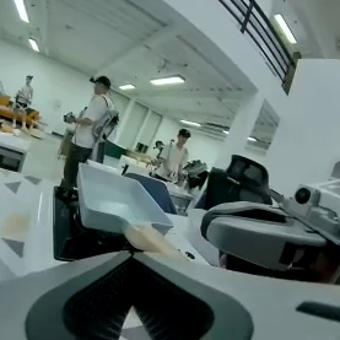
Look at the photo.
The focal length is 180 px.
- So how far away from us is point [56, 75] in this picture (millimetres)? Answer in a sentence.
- The camera is separated from point [56, 75] by 4172 millimetres.
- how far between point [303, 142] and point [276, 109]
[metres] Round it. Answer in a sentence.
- From point [303, 142] to point [276, 109] it is 0.76 metres.
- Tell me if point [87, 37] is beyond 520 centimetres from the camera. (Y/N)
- N
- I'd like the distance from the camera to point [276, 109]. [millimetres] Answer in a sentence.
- From the lens, point [276, 109] is about 3056 millimetres away.
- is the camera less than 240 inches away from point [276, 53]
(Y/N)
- Y
